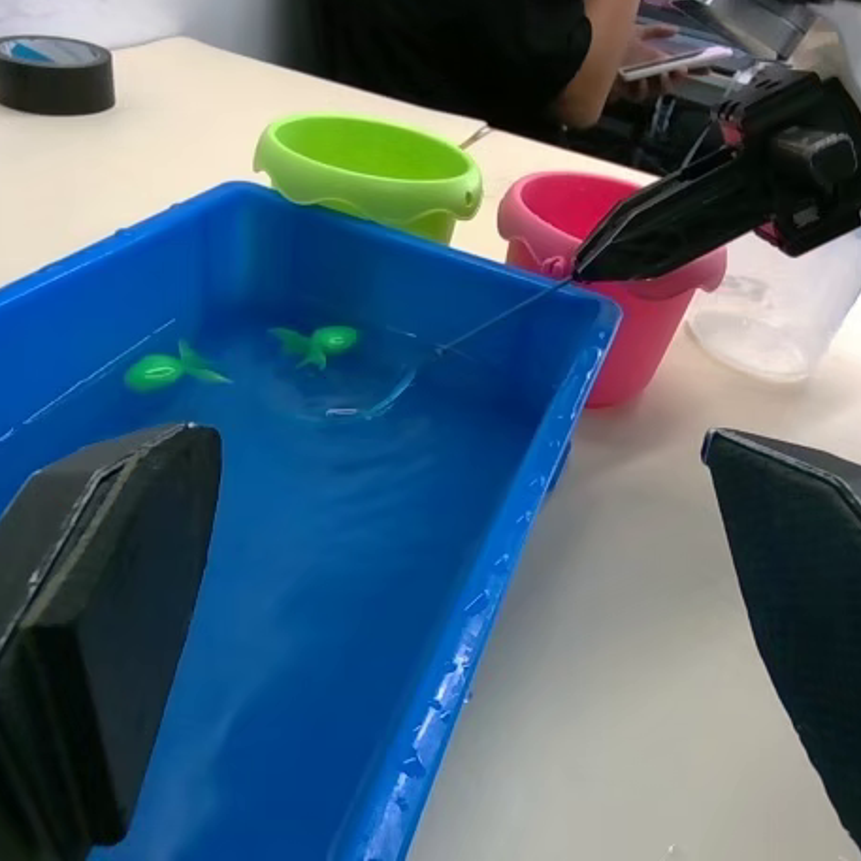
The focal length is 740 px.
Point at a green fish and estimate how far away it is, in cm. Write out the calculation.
Location: (330, 341)
Opposite edges: (284, 349), (353, 346)
Size in pixels = sqrt((353 - 284)^2 + (349 - 346)^2) = 69 px
Physical size: about 3.4 cm
Depth = focal length * physical size / size in pixels = 740 * 3.4 / 69 = 36.5 cm
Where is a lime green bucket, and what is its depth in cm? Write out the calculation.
Location: (390, 191)
Opposite edges: (261, 140), (481, 200)
Size in pixels = sqrt((481 - 261)^2 + (200 - 140)^2) = 228 px
Physical size: about 10.7 cm
Depth = focal length * physical size / size in pixels = 740 * 10.7 / 228 = 34.7 cm
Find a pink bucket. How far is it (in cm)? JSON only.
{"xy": [541, 240], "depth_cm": 33.0}
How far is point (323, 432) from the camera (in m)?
0.312
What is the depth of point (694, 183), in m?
0.271
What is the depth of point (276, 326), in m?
0.364
